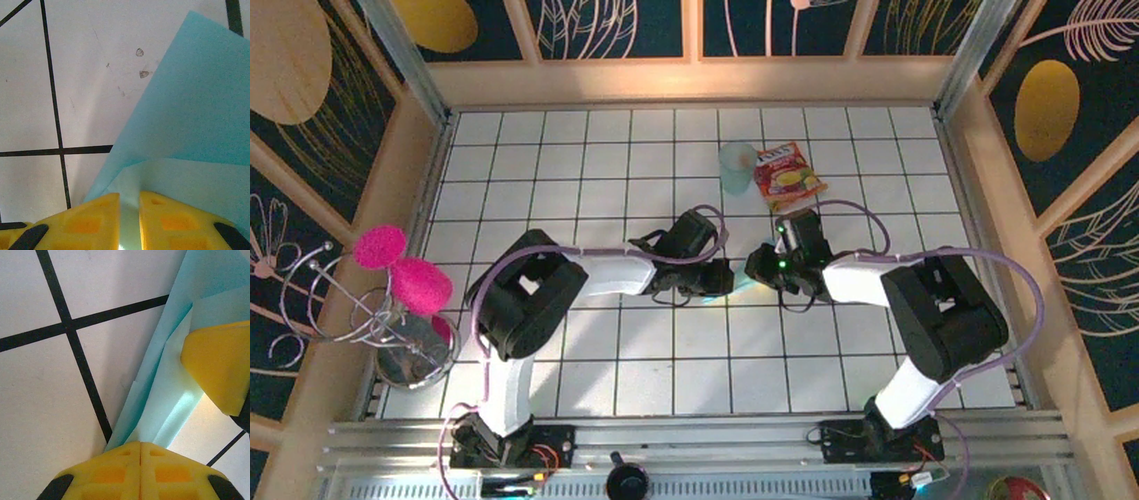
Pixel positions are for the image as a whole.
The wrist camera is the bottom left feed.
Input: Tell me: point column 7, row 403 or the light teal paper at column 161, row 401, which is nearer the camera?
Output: point column 7, row 403
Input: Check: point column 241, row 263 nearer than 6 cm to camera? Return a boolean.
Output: False
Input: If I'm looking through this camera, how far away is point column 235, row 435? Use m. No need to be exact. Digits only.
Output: 0.14
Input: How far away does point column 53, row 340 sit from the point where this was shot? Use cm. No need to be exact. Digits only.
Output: 8
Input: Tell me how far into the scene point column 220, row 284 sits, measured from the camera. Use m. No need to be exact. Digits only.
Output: 0.12
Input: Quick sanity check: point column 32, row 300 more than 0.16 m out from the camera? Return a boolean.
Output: False
